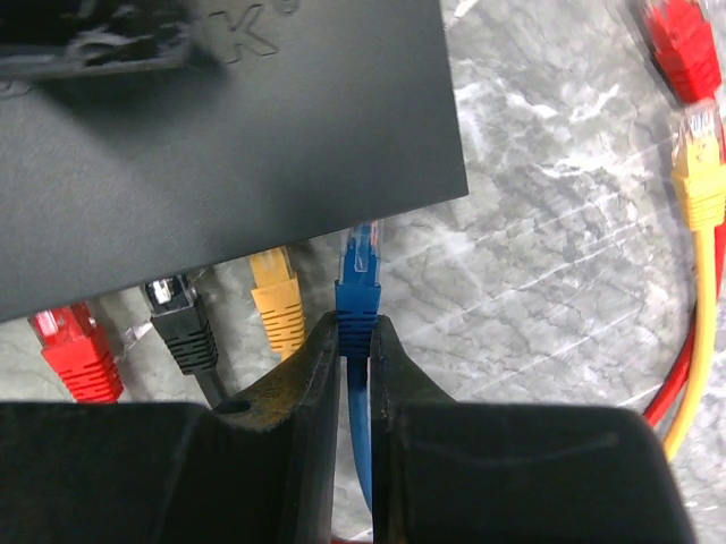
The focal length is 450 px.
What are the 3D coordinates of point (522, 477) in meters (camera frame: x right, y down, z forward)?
(0.010, 0.014, 0.031)

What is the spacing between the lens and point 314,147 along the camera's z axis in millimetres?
108

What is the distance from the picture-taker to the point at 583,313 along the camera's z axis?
0.569 ft

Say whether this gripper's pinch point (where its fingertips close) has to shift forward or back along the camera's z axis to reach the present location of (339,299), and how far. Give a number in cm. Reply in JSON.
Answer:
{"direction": "back", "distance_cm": 2.1}

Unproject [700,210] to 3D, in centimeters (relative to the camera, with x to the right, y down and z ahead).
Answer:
(11.2, -2.0, 15.1)

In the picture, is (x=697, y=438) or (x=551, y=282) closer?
(x=551, y=282)

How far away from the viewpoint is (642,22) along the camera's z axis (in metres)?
0.143

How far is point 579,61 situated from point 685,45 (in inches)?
1.19

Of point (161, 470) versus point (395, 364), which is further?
point (395, 364)

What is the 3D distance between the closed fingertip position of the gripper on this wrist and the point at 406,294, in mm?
21

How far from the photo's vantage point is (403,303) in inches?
6.10

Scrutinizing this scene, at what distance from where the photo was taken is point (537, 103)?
14.4 centimetres

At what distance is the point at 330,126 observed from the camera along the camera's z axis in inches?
4.22

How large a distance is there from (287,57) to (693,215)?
143 mm

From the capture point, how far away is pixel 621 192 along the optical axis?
0.527ft

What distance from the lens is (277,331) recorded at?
135 mm

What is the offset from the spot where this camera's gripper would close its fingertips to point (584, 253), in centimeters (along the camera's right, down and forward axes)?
(8.5, -2.5, 1.6)

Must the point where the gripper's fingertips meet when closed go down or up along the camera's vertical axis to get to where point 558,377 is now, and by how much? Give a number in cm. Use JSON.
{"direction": "down", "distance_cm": 2.6}

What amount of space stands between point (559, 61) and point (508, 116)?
0.023 meters

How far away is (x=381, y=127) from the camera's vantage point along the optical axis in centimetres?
11.0

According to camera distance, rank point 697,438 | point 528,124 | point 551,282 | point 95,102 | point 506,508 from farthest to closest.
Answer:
point 697,438 → point 551,282 → point 528,124 → point 95,102 → point 506,508

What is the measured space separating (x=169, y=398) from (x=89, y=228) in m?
0.068

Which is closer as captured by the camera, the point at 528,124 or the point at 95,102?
the point at 95,102

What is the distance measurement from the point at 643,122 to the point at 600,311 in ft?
0.232

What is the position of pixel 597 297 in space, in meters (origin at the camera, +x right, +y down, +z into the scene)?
(0.088, 0.011, 0.172)

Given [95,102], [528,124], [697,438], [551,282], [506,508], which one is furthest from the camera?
[697,438]
